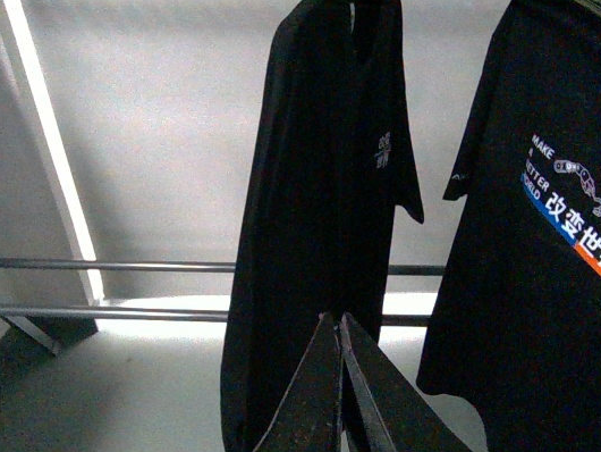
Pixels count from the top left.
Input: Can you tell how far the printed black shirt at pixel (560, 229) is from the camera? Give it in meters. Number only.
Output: 0.572
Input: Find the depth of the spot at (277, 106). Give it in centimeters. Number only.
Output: 25.8
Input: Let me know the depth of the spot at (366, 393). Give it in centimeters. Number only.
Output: 7.4
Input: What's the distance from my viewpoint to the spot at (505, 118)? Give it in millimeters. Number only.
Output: 637
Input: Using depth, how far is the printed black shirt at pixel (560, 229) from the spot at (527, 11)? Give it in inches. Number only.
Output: 10.7
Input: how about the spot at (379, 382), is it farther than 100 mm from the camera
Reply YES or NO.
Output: NO
